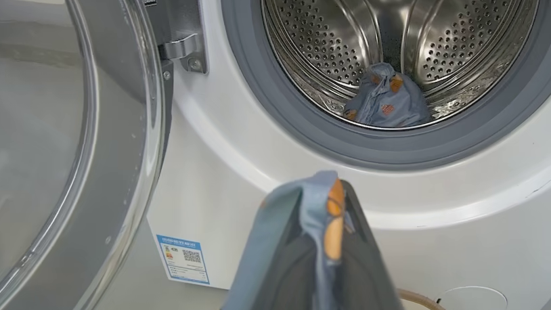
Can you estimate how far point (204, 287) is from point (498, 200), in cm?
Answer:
49.9 cm
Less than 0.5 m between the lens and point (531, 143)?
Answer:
yep
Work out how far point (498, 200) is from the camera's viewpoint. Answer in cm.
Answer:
36.4 cm
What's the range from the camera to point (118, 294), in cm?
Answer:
62.2 cm
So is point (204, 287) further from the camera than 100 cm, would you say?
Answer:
nope
